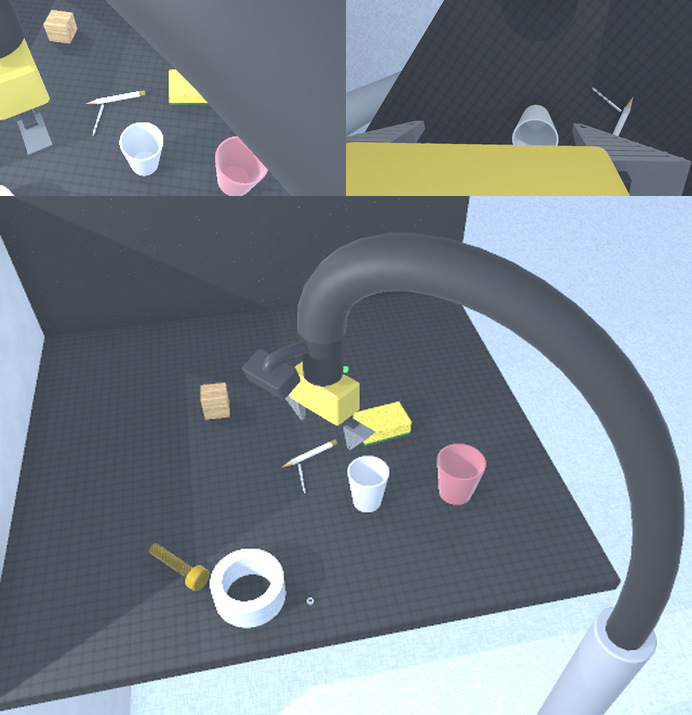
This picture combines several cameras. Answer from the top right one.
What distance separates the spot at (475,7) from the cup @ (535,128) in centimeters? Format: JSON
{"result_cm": 23.3}
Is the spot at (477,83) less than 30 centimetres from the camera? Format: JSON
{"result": false}
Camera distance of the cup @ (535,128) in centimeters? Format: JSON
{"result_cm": 43.8}
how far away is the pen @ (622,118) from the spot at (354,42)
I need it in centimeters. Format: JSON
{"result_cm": 139.6}
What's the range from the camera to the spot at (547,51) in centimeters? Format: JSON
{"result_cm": 39.3}
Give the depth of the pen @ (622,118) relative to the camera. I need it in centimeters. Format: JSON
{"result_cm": 41.0}
